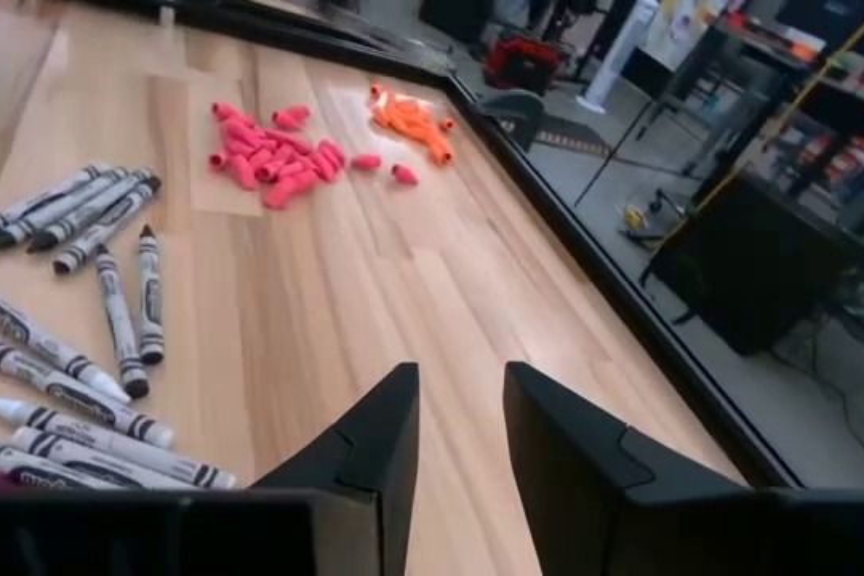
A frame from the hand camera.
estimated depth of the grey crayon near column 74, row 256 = 0.239 m
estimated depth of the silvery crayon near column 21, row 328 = 0.202 m
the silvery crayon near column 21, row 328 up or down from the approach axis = Down
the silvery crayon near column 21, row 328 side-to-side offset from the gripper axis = Left 0.166 m
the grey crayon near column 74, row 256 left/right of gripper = Left
